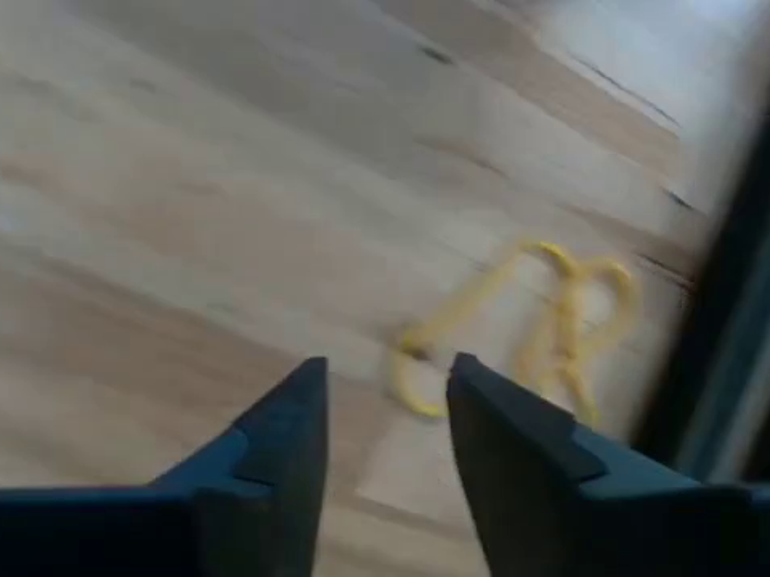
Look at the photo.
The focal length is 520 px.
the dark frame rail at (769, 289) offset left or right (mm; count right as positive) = +133
